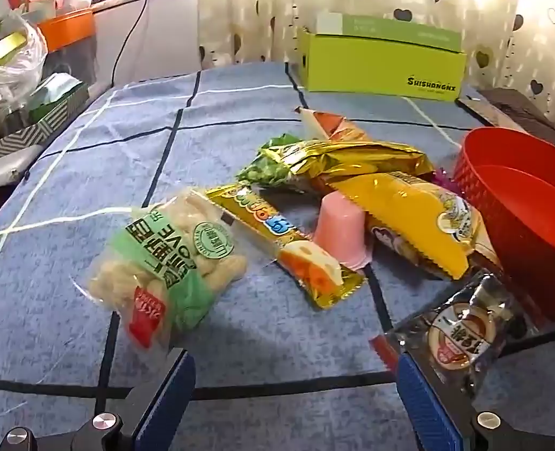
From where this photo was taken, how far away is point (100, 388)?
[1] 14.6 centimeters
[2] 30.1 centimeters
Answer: 1
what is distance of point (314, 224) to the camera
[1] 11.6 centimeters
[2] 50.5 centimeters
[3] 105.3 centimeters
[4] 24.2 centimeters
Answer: 4
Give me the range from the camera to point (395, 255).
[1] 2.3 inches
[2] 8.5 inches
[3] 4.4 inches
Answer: 2
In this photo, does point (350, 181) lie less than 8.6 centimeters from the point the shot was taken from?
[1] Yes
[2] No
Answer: 2
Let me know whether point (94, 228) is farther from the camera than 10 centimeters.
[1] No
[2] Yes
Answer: 2
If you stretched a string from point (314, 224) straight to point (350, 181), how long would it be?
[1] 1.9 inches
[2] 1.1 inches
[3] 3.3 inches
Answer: 1
